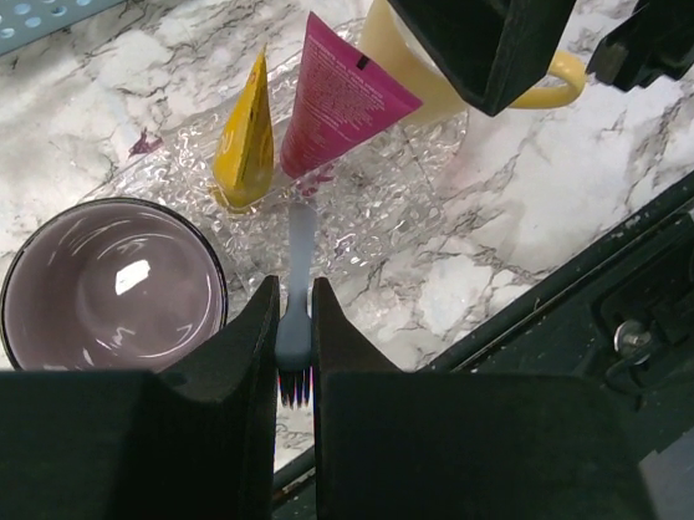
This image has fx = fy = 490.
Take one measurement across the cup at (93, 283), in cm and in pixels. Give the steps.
True size ~ 8.6 cm
Edge pixels: (4, 282), (226, 286)
Size in pixels = sqrt((226 - 4)**2 + (286 - 282)**2) = 222 px
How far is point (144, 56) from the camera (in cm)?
29.5
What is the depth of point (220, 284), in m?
0.204
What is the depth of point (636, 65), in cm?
9.6
